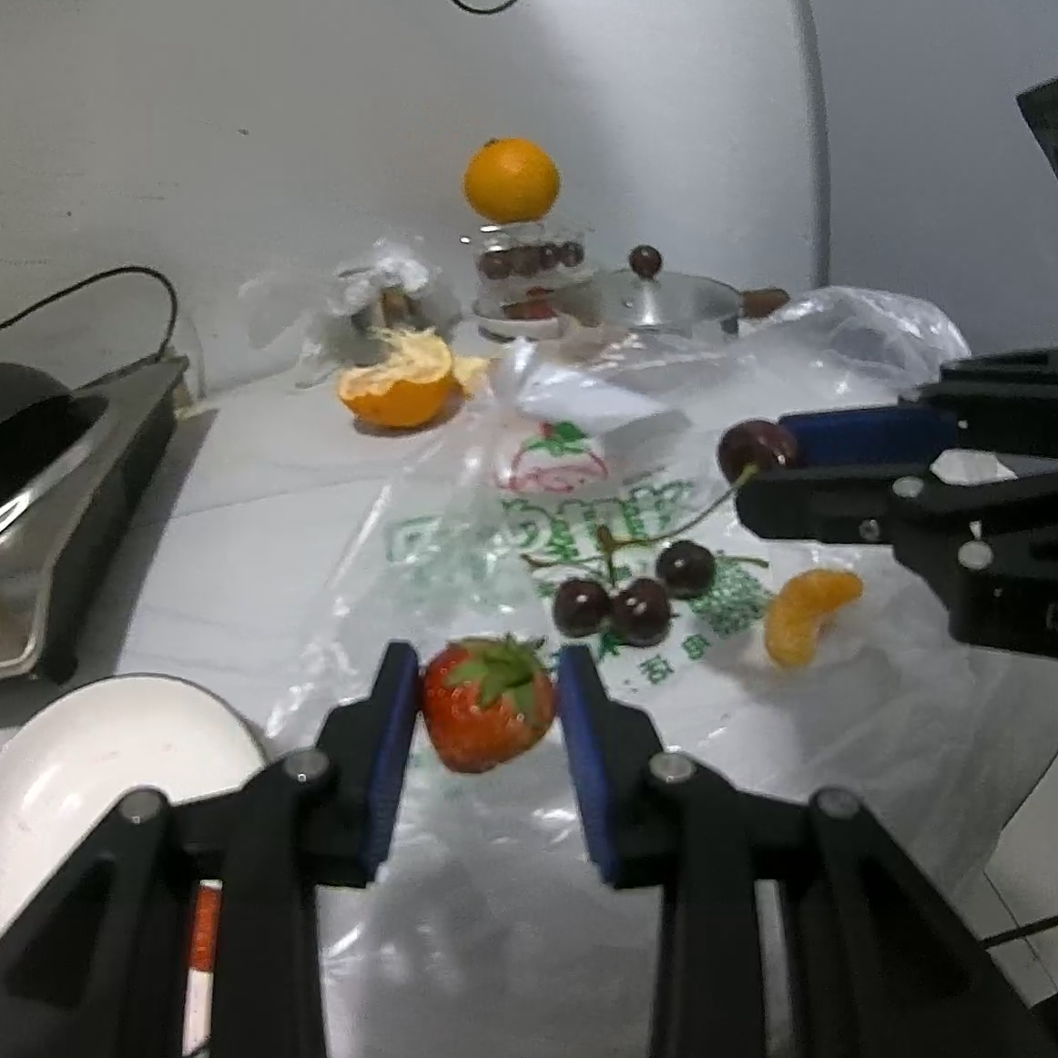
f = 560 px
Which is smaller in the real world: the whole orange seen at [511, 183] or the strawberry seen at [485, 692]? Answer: the strawberry
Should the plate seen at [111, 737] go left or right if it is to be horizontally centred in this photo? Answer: right
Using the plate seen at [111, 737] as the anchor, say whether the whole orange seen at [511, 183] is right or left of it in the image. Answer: right
